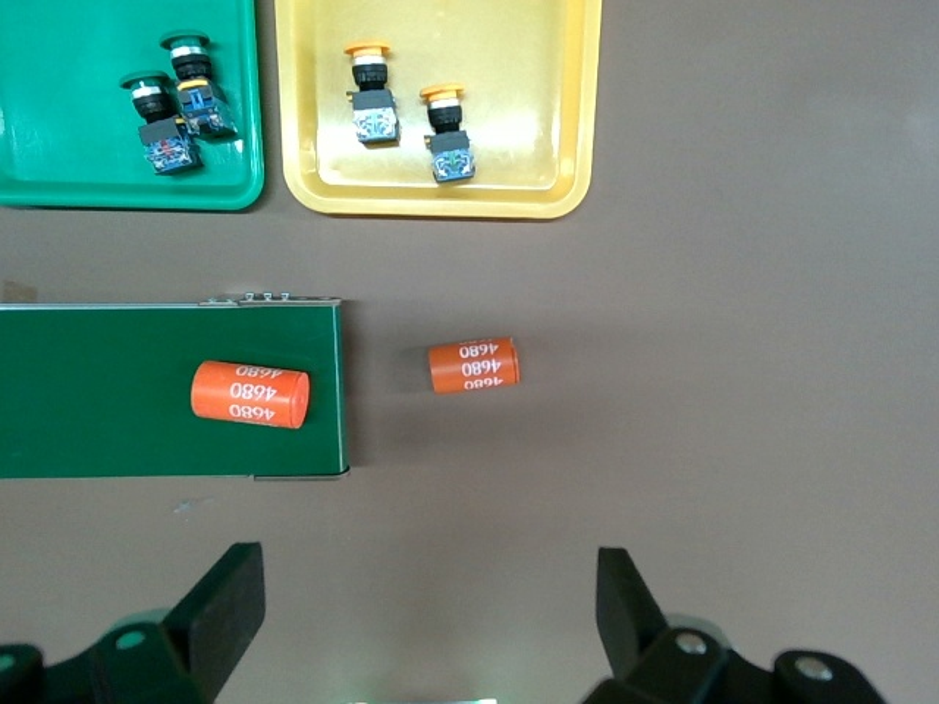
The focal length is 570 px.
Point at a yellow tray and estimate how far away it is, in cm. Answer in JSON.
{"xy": [523, 55], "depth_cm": 49.4}
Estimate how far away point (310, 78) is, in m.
0.486
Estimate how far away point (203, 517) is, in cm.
58.1
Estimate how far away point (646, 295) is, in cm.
55.0
